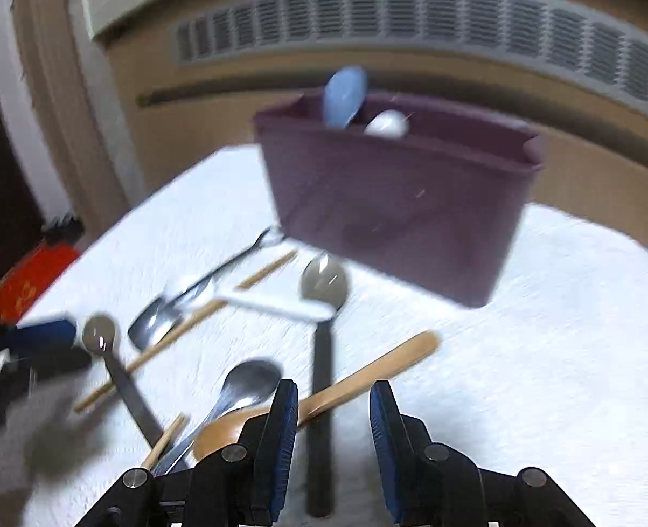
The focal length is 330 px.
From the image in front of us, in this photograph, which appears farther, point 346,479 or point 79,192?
point 79,192

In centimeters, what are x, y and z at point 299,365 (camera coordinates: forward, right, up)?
(18.4, -1.4, -5.8)

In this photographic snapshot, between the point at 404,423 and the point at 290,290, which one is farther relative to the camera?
the point at 290,290

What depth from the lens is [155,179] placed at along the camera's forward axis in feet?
1.975

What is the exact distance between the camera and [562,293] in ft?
0.659

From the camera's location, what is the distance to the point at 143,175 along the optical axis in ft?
1.997

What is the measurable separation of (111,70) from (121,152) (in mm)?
174

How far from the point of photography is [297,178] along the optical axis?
0.223 m

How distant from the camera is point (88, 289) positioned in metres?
0.257

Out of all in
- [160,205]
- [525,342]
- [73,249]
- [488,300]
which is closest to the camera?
[525,342]

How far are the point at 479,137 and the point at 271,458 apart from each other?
221mm

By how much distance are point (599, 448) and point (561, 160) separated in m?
0.254

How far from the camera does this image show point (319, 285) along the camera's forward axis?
8.44 inches

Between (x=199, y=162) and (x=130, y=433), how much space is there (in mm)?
454

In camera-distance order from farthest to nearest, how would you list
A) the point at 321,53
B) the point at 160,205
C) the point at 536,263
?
the point at 160,205 > the point at 321,53 > the point at 536,263

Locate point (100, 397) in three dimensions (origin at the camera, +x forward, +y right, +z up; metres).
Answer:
(0.172, -0.151, -0.084)

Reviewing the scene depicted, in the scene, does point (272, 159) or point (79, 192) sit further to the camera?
point (79, 192)

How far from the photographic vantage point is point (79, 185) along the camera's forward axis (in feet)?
1.647

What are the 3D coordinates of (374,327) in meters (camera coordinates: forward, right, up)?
(0.199, 0.031, -0.039)

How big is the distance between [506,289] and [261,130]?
0.667 feet

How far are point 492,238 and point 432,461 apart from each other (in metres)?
0.133

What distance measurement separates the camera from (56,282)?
0.274 meters

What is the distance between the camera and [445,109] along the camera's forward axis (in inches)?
8.02
